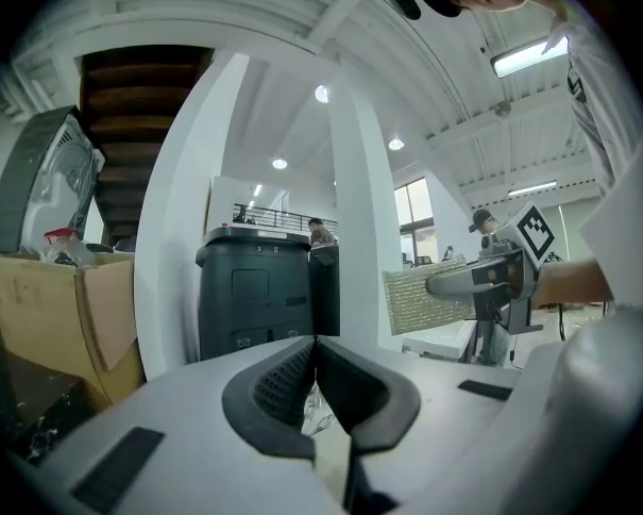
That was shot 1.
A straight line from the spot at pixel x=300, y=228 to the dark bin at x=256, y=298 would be 536.3 cm long.
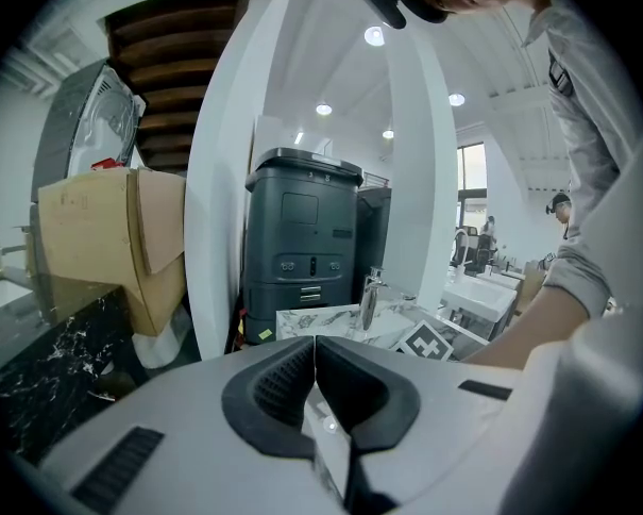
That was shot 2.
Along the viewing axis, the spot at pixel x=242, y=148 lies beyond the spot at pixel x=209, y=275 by 46.4 cm.
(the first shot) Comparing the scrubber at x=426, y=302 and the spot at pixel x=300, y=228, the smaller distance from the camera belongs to the scrubber at x=426, y=302.
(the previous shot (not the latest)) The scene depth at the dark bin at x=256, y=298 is 67.0 cm.
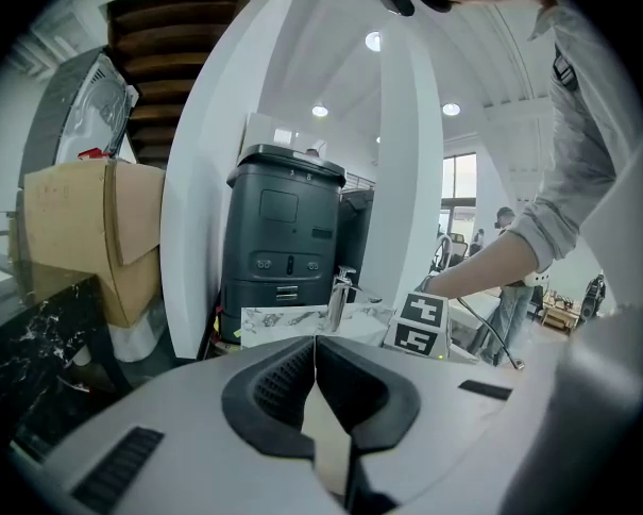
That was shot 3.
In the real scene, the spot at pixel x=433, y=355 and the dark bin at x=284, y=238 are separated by 64.8 cm, point to point.
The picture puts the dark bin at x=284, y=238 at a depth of 69.6 cm.
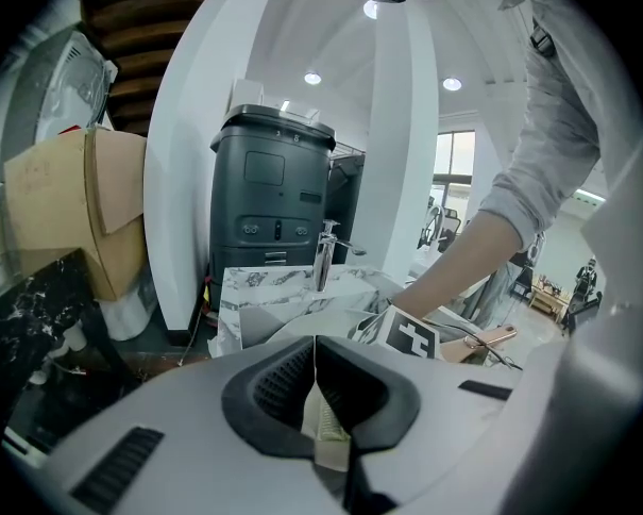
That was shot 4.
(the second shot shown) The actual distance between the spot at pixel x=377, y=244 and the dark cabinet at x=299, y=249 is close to 60.3 cm.
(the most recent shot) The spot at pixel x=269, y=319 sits 33.1 cm from the camera.
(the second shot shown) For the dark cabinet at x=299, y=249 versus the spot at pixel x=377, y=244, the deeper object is the spot at pixel x=377, y=244.
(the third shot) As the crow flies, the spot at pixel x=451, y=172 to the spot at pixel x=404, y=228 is 626.2 cm.
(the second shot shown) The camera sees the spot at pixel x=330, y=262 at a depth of 78.9 cm.
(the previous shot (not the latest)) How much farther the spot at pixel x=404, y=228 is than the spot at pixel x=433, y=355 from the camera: 43.3 cm.
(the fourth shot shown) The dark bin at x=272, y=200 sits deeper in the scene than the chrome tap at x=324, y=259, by 25.8 cm.
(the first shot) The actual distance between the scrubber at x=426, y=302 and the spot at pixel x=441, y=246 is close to 595.3 cm.
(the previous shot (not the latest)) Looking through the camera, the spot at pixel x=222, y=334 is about 68.8 cm away.
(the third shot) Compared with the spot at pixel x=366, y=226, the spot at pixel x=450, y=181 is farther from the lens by 339.4 cm.
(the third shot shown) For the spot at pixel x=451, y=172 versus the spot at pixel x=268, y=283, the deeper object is the spot at pixel x=451, y=172.
